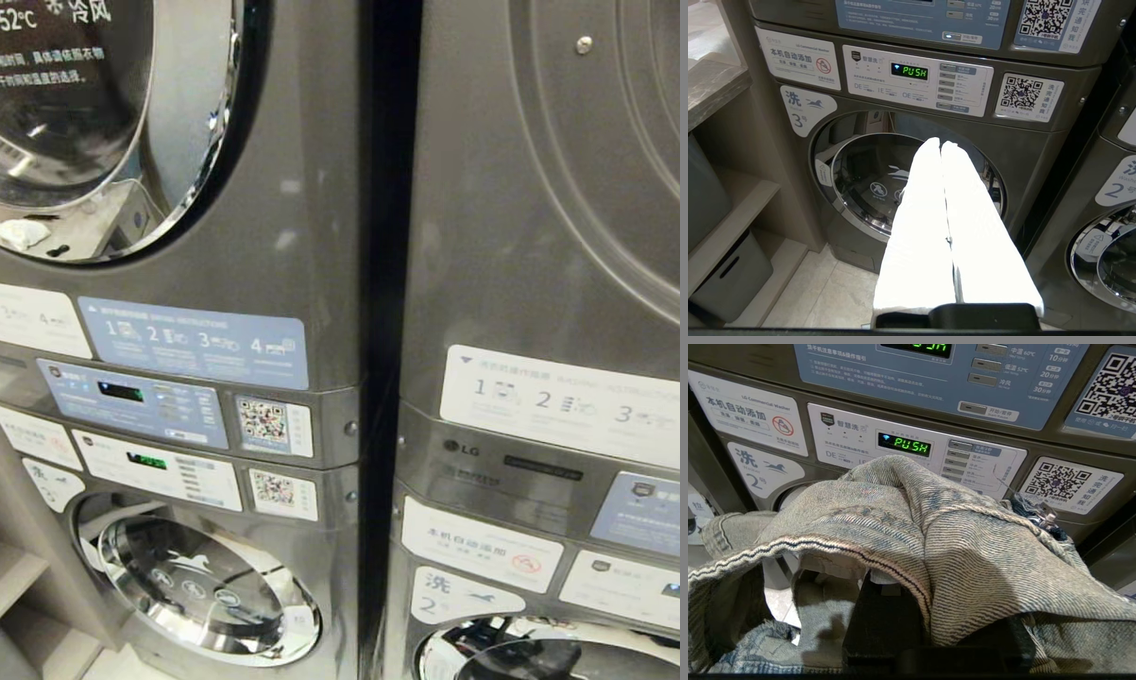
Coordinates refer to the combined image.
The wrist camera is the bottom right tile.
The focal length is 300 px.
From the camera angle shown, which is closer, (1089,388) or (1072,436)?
(1089,388)

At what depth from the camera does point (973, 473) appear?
409 millimetres

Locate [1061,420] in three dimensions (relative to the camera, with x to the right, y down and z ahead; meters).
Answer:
(0.155, -0.097, 0.325)

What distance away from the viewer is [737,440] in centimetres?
47.9

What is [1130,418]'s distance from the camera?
0.311 metres

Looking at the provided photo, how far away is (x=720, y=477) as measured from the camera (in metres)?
0.651

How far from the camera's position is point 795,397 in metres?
0.375

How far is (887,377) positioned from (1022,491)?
23.7 centimetres

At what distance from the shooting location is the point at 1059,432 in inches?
13.29

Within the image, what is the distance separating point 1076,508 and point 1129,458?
10.1cm

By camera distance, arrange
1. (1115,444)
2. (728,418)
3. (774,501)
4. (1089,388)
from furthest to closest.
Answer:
(774,501) → (728,418) → (1115,444) → (1089,388)

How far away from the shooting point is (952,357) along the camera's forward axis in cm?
29.1

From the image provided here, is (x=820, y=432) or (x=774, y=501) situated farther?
(x=774, y=501)

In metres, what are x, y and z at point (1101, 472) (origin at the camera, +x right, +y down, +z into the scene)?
(0.227, -0.047, 0.375)

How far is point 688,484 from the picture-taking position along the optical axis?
26.14 inches

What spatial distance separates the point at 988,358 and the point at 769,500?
0.507 m

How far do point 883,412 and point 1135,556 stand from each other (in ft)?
1.410
